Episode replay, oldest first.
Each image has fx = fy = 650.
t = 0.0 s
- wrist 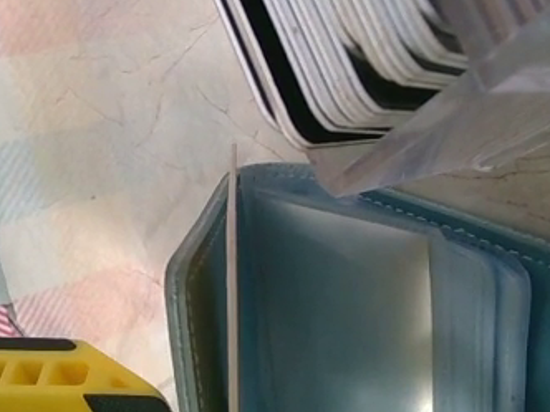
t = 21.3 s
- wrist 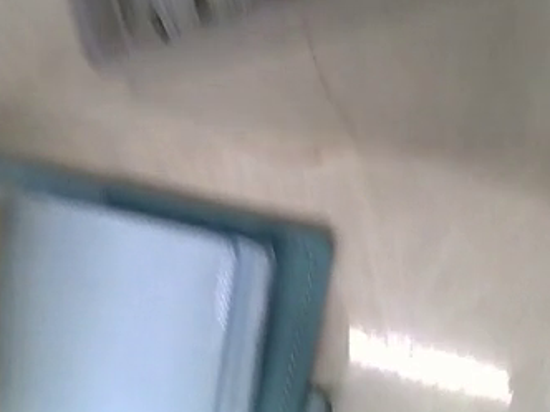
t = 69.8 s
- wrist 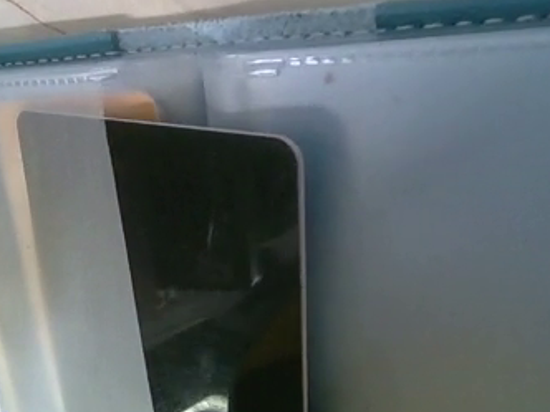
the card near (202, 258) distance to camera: 3.5 inches
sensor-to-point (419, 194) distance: 3.0 inches
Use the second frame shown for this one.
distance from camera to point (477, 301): 5.8 inches
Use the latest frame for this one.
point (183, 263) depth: 3.6 inches
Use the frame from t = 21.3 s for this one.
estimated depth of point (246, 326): 6.2 inches
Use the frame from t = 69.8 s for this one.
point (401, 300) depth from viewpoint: 3.2 inches
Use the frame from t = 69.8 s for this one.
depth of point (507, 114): 2.7 inches
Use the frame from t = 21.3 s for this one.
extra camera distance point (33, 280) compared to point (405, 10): 1.2 inches
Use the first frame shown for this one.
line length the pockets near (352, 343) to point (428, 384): 0.7 inches
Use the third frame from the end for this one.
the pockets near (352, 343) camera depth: 5.7 inches
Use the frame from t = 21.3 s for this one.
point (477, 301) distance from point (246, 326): 2.1 inches
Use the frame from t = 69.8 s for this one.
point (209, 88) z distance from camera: 3.5 inches
